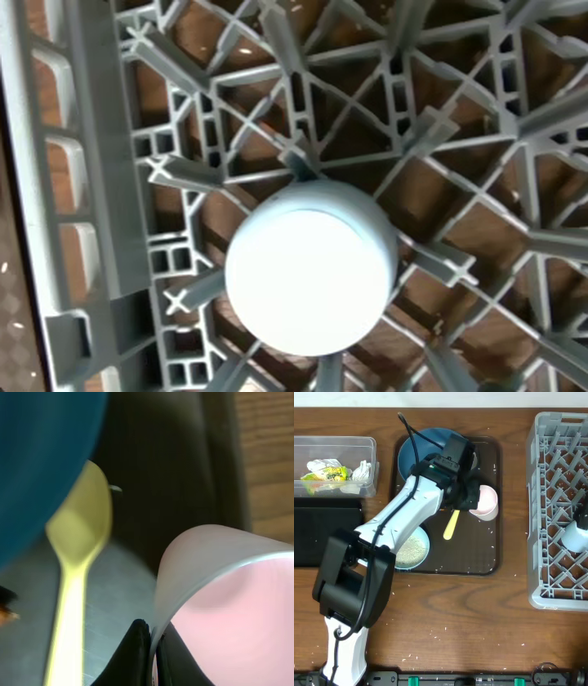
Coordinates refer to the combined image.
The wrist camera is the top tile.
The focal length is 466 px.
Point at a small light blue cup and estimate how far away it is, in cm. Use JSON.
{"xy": [310, 272], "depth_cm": 15.6}
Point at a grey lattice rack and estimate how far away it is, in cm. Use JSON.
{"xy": [494, 143], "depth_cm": 22.9}
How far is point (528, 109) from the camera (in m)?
0.23
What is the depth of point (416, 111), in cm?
23.6
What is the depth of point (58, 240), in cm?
19.8
